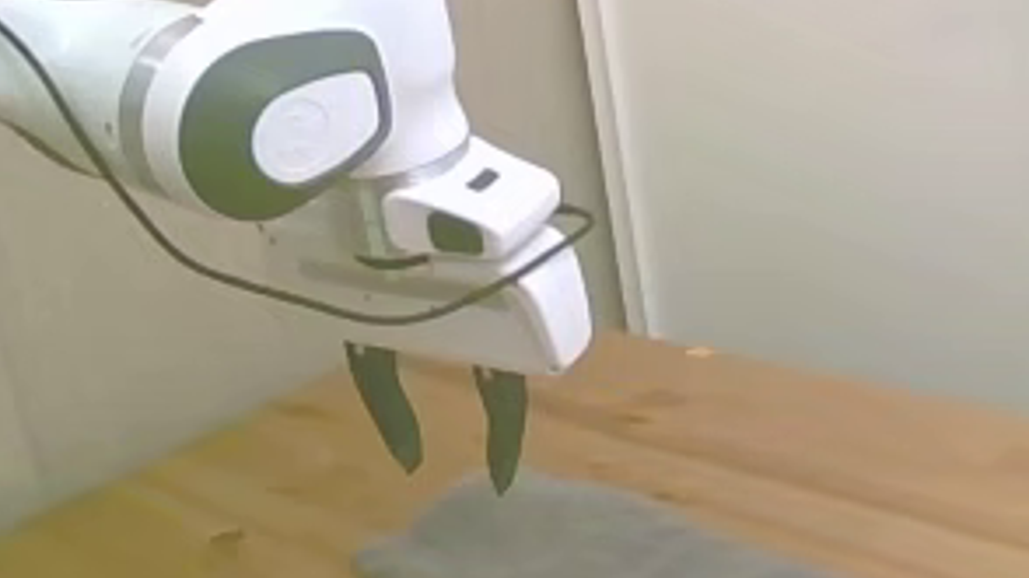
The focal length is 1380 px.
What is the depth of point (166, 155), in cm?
61.6
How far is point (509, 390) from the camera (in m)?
0.789
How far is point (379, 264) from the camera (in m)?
0.743
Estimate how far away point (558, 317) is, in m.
0.728
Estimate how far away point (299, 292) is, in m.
0.799
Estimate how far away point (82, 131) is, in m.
0.659
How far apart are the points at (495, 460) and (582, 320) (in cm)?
11.8
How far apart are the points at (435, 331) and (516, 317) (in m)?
0.058
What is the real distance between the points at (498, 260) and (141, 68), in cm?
19.8
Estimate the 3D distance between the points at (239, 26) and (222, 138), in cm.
5.5
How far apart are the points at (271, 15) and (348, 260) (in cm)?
18.7
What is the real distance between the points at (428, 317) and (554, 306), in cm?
8.4
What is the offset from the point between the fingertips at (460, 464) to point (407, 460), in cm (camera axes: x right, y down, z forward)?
-3.2, -0.2, 0.0
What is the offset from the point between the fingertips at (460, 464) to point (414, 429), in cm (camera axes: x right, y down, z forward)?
-2.9, -2.0, 0.4
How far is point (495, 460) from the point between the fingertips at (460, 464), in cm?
4.2
